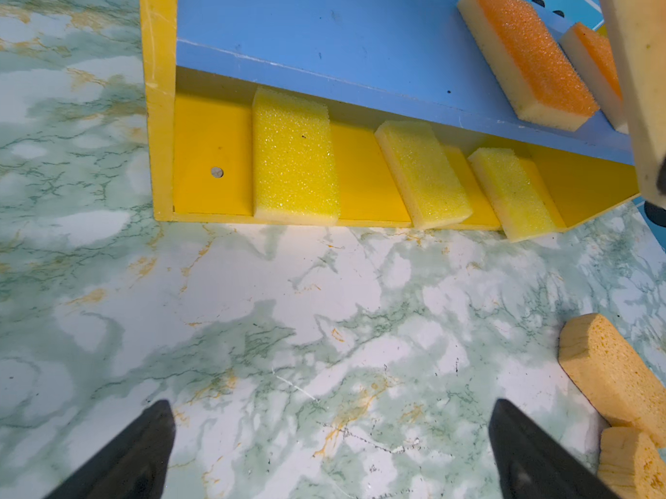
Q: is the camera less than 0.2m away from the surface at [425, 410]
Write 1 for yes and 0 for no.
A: 0
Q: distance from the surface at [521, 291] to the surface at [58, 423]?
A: Approximately 0.418m
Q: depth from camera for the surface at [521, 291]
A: Approximately 0.380m
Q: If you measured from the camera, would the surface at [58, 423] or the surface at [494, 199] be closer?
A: The surface at [58, 423]
